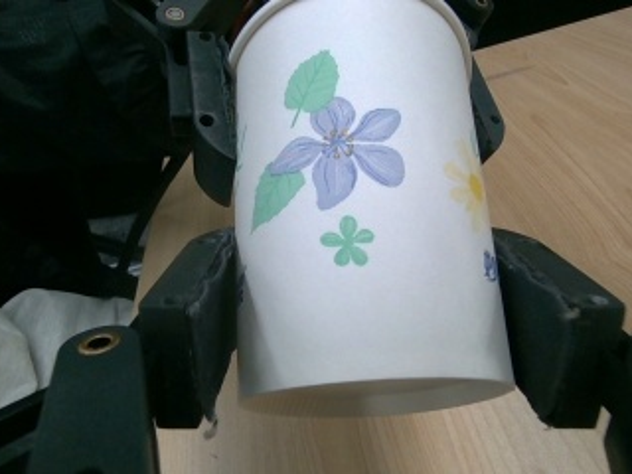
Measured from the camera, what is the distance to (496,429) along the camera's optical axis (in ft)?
0.637

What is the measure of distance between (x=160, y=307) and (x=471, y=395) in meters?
0.059

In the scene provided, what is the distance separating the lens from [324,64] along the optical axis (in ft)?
0.281

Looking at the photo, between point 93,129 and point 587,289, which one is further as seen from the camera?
point 93,129

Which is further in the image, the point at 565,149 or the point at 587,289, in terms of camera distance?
the point at 565,149

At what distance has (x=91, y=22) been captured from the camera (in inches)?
9.71

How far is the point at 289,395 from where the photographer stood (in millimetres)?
75

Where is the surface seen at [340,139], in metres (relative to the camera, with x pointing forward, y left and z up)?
(0.080, -0.005, 0.018)

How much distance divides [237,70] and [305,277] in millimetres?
62

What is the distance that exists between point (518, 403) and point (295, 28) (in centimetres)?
19.3

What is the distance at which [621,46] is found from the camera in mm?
421

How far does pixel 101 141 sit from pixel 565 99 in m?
0.381

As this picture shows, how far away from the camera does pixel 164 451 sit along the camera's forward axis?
0.224 meters

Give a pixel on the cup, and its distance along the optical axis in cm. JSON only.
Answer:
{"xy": [366, 208], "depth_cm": 7.5}

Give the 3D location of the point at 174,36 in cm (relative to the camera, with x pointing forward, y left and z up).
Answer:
(13.2, 4.3, 6.2)

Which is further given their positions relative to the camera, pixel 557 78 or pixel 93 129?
pixel 557 78

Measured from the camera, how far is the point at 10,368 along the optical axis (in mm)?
261

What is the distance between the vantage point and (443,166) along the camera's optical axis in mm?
81
